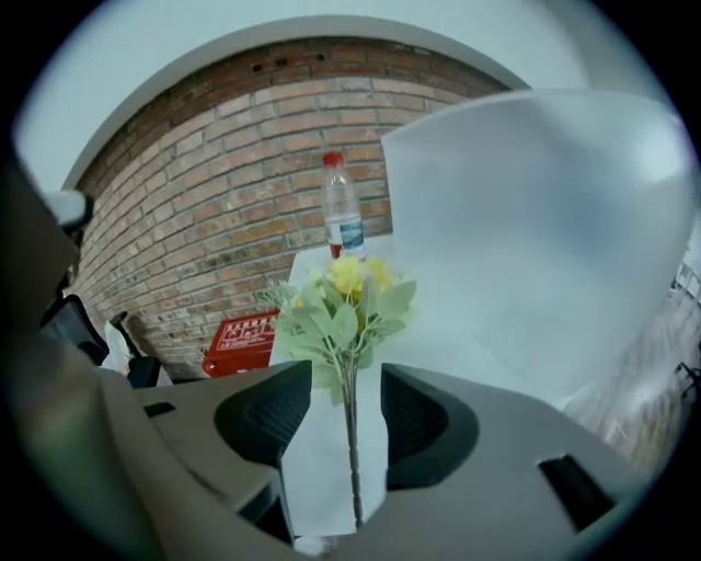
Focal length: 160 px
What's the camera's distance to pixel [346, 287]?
0.165 m
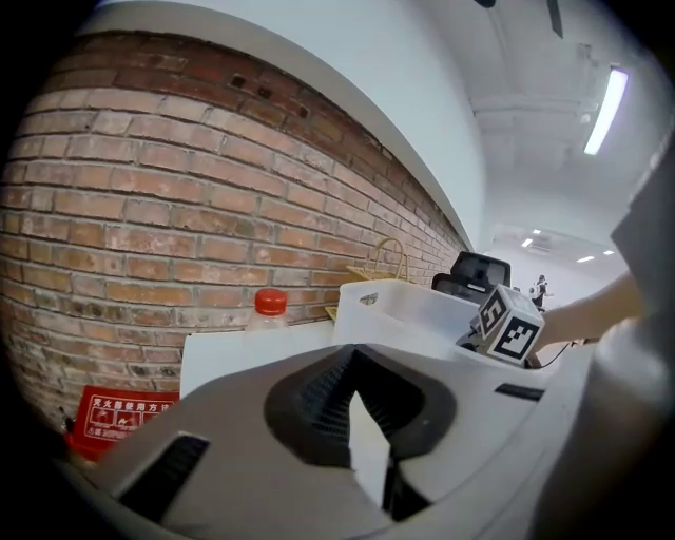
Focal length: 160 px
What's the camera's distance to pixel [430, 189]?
0.696 m
